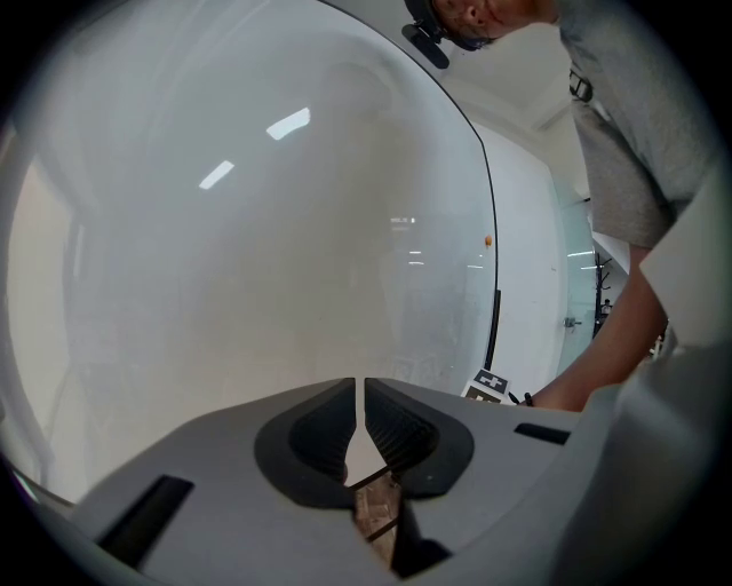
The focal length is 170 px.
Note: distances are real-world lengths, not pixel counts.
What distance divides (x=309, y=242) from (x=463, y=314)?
315 mm

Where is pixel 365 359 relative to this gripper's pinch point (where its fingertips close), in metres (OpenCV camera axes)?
(-0.009, 0.017, 0.064)

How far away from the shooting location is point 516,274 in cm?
47.5

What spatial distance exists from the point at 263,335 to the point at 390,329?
130 millimetres

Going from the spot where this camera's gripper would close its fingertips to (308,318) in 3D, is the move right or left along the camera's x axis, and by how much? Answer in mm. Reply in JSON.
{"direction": "left", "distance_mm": 55}

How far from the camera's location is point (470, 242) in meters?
0.326

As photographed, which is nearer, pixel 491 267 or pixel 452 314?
pixel 452 314

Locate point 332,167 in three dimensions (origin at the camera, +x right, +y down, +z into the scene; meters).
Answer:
(-0.031, -0.115, 0.137)

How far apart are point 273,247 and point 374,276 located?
0.321ft

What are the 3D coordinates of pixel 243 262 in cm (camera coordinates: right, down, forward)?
(-8.5, -2.1, 10.3)

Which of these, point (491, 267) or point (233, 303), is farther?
point (491, 267)

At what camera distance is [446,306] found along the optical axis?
270mm

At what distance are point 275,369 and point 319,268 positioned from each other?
8.9cm

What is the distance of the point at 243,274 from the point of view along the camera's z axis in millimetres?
104

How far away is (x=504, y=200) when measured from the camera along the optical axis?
0.487m

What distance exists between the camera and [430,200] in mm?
231

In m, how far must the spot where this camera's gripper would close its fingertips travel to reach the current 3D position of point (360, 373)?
0.071

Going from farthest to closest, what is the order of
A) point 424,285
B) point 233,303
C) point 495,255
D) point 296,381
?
point 495,255
point 424,285
point 296,381
point 233,303

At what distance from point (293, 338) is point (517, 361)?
2.390 feet

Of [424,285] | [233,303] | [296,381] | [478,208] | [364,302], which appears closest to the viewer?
[233,303]

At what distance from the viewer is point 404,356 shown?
0.212 metres

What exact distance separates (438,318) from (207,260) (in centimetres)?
28.2

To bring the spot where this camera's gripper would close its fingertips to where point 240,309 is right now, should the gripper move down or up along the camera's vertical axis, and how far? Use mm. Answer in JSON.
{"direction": "up", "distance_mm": 42}

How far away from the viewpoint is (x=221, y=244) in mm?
93

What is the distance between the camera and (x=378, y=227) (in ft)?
0.568

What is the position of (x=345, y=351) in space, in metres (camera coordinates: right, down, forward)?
(-0.019, 0.057, 0.159)

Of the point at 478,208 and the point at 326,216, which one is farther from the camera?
the point at 478,208
